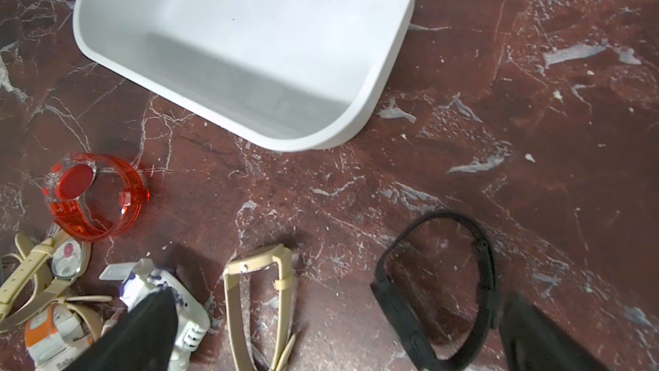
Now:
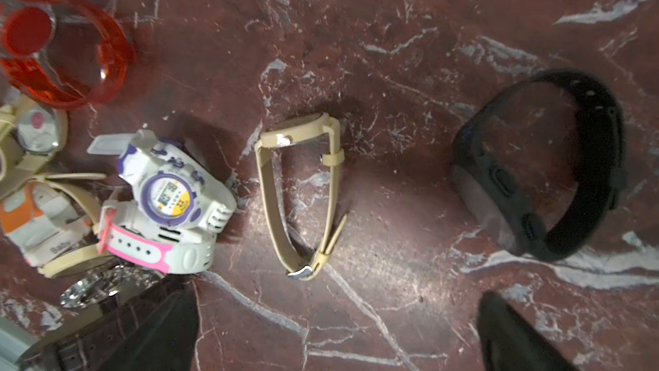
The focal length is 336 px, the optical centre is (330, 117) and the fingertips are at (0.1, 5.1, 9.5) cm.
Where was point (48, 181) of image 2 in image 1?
[67, 303]
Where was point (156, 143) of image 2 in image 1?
[153, 270]
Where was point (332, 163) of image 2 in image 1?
[281, 287]
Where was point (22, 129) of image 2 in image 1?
[56, 258]
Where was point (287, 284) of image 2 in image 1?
out of view
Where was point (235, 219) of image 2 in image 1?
[209, 339]
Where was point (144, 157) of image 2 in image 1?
[140, 282]
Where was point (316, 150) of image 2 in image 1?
[274, 275]
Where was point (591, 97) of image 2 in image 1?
[473, 233]
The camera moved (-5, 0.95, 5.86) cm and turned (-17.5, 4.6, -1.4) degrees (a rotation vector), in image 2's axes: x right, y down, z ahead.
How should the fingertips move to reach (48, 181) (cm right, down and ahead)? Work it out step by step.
Match in image 1: (67, 303)
Lens distortion: small
With the camera's turn undone = (67, 303) rotated by (17.5, -4.6, 1.4) degrees = (50, 186)
Parallax in y = 186 - 181 = 5 px, too small to triangulate
Depth by eye ≈ 20.9 cm
Right of the camera ≈ -17.5 cm
Down from the camera ≈ 3.7 cm
Offset = (right, down, depth) - fingertips = (-17.5, 3.7, 20.9) - (0.1, 5.1, 9.5) = (-17.6, -1.4, 11.4) cm
Between the fingers? no
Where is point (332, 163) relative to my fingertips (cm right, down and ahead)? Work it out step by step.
Match in image 1: (281, 287)
Lens distortion: small
With the camera's turn undone = (281, 287) rotated by (17.5, -4.6, 1.4) degrees = (256, 172)
Parallax in x = 256 - 332 = -76 px
Pixels from centre = 256 - 330 = -74 px
Depth = (focal length * move right - pixels from centre * move ahead) / parallax = (336 * (-5) - (-74) * 5.86) / (-76) = (-1680 - (-433.64)) / (-76) = -1246.36 / (-76) = 16.4 cm
Right of the camera = (x - centre x) * depth / focal length = (332 - 330) * 16.4 / 336 = 0.1 cm
Down from the camera = (y - centre y) * depth / focal length = (163 - 117) * 16.4 / 336 = 2.2 cm
Offset = (right, down, depth) - fingertips = (0.1, 2.2, 16.4) - (0.1, 5.1, 9.5) = (0.0, -2.9, 6.9) cm
Between the fingers? no
